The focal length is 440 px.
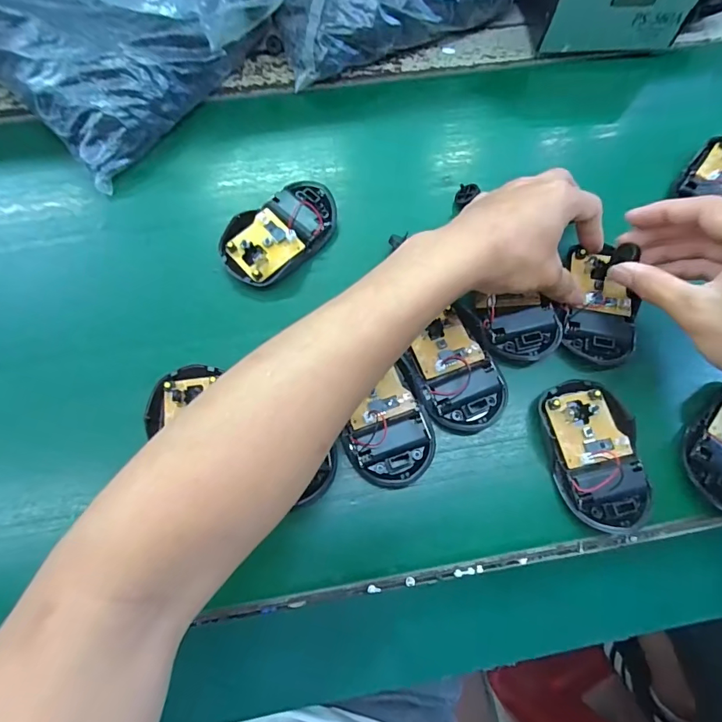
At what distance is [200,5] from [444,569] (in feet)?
1.467

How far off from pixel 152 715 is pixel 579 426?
0.274 meters

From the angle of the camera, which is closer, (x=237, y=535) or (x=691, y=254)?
(x=237, y=535)

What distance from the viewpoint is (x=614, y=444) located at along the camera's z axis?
29.1 centimetres

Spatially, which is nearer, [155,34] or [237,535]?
[237,535]

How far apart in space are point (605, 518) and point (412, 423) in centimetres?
13.5

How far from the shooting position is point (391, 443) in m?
0.285

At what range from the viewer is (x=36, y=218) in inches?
13.53

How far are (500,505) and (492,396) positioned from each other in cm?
7.2

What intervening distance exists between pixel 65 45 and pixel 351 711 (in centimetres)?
59.2

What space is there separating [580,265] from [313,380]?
0.802ft

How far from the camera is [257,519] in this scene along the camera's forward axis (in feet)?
0.651

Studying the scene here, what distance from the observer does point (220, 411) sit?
188 mm

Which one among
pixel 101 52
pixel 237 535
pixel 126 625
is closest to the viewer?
pixel 126 625

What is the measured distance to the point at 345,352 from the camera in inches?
8.08

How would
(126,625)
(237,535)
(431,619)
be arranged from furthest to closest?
(431,619), (237,535), (126,625)

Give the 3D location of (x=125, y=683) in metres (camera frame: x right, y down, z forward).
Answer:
(-0.084, 0.115, 0.156)

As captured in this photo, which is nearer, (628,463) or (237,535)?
(237,535)

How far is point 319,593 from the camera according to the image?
27.2 centimetres

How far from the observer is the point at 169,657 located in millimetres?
176

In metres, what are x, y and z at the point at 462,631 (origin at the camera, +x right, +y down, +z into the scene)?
(0.063, 0.170, 0.275)

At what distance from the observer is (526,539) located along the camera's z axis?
28.3cm

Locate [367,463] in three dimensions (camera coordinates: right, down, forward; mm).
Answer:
(4, 65, 281)
